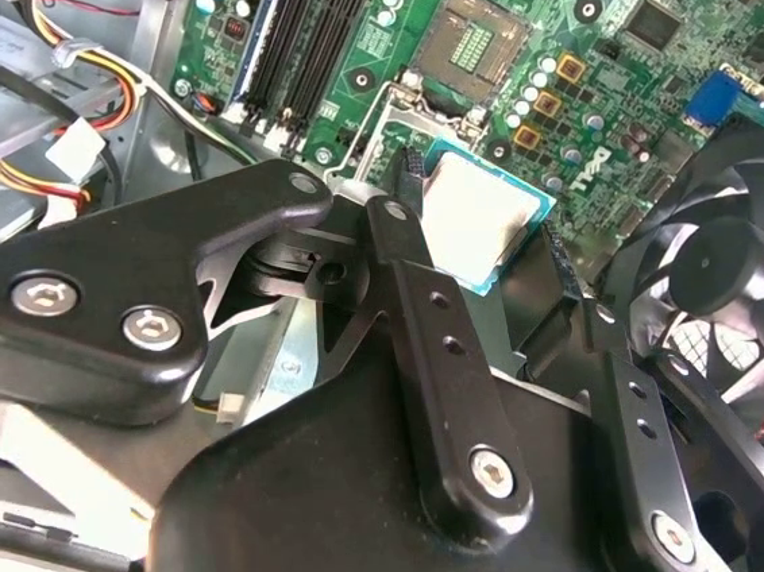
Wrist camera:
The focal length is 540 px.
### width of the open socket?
around 4.1 cm

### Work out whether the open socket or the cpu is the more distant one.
the open socket

